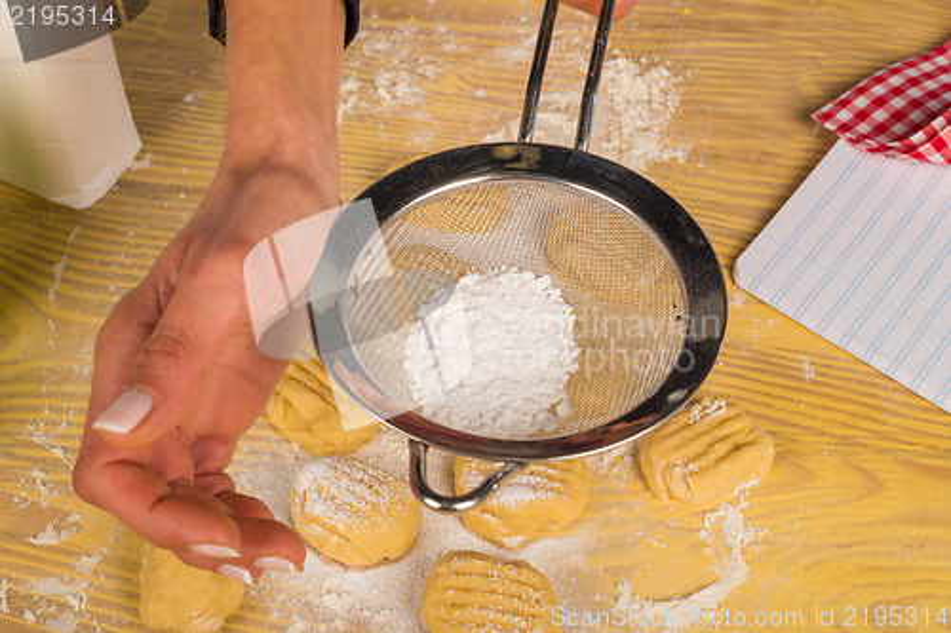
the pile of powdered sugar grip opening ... 62 mm
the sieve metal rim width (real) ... 144 mm
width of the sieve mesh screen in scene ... 122 mm
